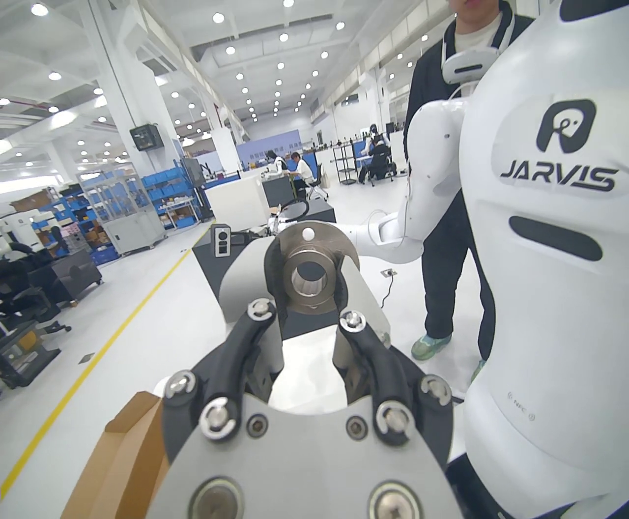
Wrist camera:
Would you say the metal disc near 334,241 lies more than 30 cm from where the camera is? Nope.
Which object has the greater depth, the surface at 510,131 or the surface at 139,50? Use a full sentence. Between the surface at 510,131 and the surface at 139,50, the greater distance from the camera belongs to the surface at 139,50.
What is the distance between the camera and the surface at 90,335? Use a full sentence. The camera sees the surface at 90,335 at a depth of 242 cm.
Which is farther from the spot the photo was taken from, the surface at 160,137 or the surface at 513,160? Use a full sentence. Of the pair the surface at 160,137 and the surface at 513,160, the one farther out is the surface at 160,137.
